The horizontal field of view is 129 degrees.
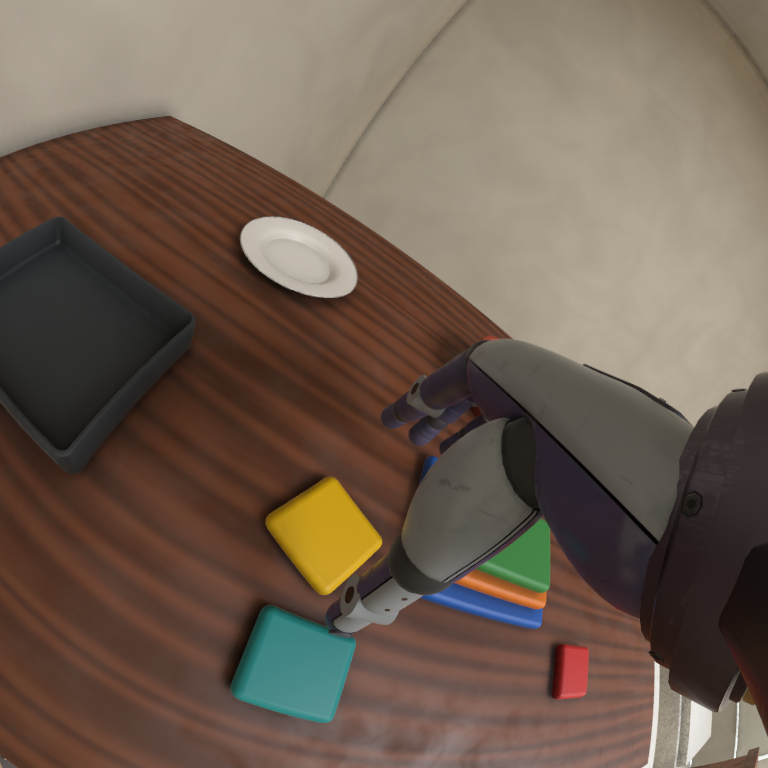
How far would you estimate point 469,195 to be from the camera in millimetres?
1656

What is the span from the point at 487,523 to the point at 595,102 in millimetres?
2110

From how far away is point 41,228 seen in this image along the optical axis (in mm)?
154

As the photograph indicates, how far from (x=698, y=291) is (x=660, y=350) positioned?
0.524 m

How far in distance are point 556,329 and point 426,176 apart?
1258mm

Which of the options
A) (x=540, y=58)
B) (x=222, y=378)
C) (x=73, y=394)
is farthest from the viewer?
(x=540, y=58)

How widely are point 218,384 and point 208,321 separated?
6.0cm

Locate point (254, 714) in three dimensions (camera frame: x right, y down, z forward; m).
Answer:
(-0.068, 0.174, 0.110)

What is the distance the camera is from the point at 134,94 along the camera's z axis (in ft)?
1.004

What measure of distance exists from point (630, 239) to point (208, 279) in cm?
217.0

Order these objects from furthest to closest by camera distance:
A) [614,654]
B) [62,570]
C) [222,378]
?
[614,654] > [222,378] > [62,570]

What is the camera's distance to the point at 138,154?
1.013ft

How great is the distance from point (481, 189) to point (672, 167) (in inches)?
46.92

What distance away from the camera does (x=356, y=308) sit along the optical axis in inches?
14.39

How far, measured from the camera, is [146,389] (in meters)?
0.179

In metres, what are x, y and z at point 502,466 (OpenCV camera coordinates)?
(0.028, 0.020, 0.076)

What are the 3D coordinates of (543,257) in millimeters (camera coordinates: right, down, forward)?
(937, -743, 1767)

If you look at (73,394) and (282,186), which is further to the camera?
(282,186)

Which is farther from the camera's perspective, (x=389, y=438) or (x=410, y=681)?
(x=389, y=438)

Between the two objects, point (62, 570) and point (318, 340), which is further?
point (318, 340)

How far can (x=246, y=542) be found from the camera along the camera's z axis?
0.173 meters

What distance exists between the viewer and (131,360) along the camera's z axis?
18.6 cm

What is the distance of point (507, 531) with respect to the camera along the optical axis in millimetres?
77
